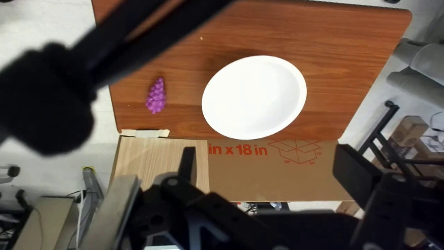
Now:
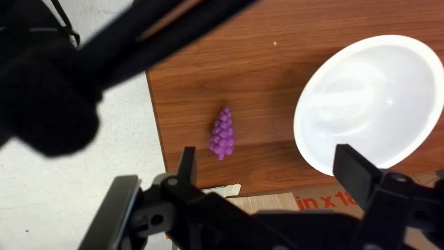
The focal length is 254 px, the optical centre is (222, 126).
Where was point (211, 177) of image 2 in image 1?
[148, 122]
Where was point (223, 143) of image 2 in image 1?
[154, 104]
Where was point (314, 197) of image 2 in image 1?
[221, 146]
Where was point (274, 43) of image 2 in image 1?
[201, 38]
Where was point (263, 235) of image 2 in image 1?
on the gripper
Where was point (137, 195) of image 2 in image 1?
on the gripper
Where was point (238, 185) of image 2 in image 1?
[168, 130]
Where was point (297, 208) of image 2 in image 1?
[207, 152]
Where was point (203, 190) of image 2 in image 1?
[141, 130]
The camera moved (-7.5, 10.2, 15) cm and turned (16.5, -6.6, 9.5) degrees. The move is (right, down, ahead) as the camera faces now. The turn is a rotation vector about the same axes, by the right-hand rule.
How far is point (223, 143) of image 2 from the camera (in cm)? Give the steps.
Match in image 1: (154, 104)
Lens distortion: small
Corrected for the turn = (154, 104) rotated by (-16.5, 6.6, -9.5) degrees = (187, 187)
Disparity in y = 187 - 143 = 44 px
Pixels from centre = 187 - 126 = 61 px
Depth = (focal length * move down - pixels from centre * move ahead) / disparity = (254 * 10.2 - 61 * 15) / 44 = (2590.8 - 915) / 44 = 1675.8 / 44 = 38.1 cm
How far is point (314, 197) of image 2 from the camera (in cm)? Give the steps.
Match in image 1: (221, 146)
Lens distortion: small
Corrected for the turn = (221, 146) rotated by (-16.5, 6.6, -9.5) degrees = (261, 221)
Disparity in x = 261 - 314 = -53 px
Pixels from centre = 261 - 222 = 39 px
Depth = (focal length * move right - pixels from centre * move ahead) / disparity = (254 * (-7.5) - 39 * 15) / (-53) = (-1905 - 585) / (-53) = -2490 / (-53) = 47.0 cm
